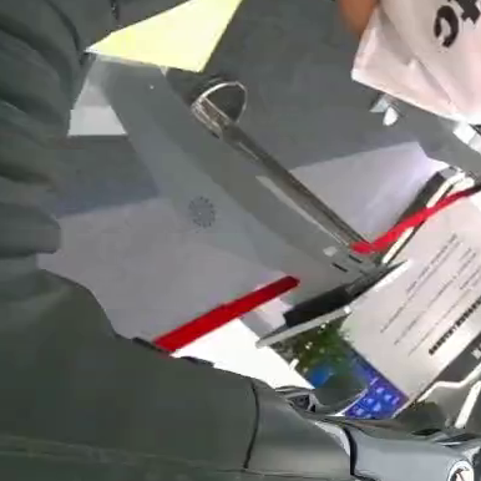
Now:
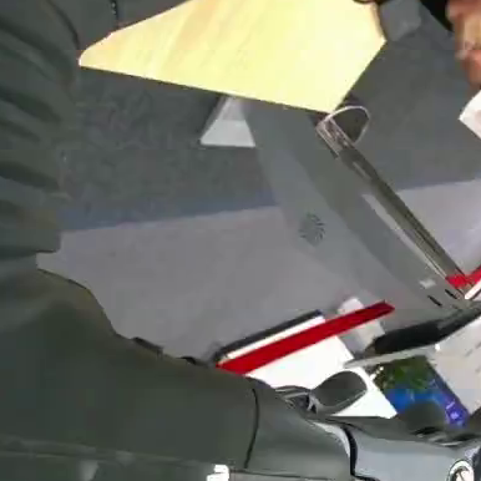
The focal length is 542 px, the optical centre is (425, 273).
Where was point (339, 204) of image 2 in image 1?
[227, 183]
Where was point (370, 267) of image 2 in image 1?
[271, 243]
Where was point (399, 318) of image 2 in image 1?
[306, 289]
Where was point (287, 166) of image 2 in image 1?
[164, 149]
